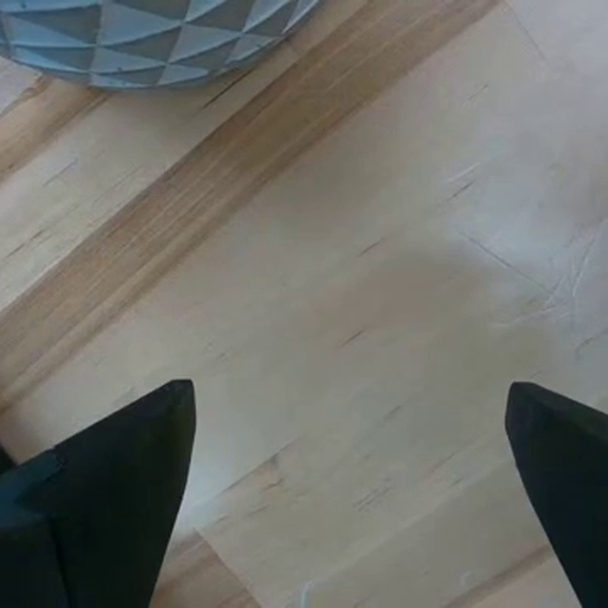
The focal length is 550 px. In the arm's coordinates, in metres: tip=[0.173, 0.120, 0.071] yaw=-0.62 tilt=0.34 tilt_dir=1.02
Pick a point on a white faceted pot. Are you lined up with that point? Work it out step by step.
White faceted pot: pixel (210, 36)
Spot straight below the gripper: (341, 367)
Offset right in the image ≈ -0.030 m
Offset up in the image ≈ 0.078 m
Image right, in the arm's axes = (cos(yaw), sin(yaw)) = (cos(-0.62), sin(-0.62)) = (0.814, -0.581)
Image up, in the arm's axes = (-sin(yaw), cos(yaw)) = (0.581, 0.814)
Move = offset right · image right + offset up · image up = -0.030 · (0.814, -0.581) + 0.078 · (0.581, 0.814) = (0.021, 0.081) m
Goal = tip + move = (0.173, 0.120) + (0.021, 0.081) = (0.194, 0.201) m
Distance to move = √(0.021² + 0.081²) = 0.084 m
Lined up (within 0.02 m)? 0.084 ≥ 0.02, so no
